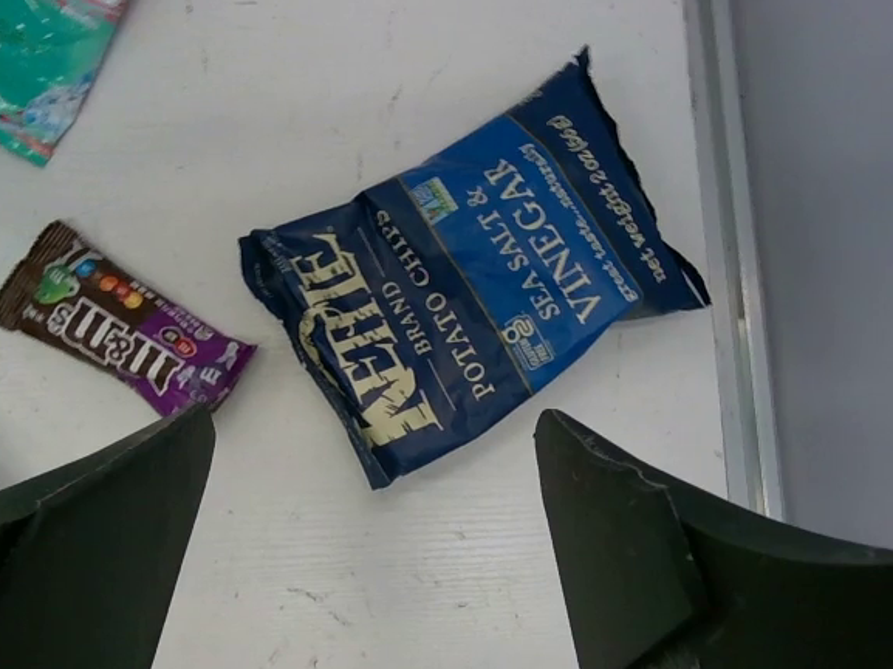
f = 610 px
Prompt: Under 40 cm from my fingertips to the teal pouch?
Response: yes

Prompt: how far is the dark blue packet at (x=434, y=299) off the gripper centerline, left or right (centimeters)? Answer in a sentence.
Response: That's 2 cm right.

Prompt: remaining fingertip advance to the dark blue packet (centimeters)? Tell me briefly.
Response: Around 13 cm forward.

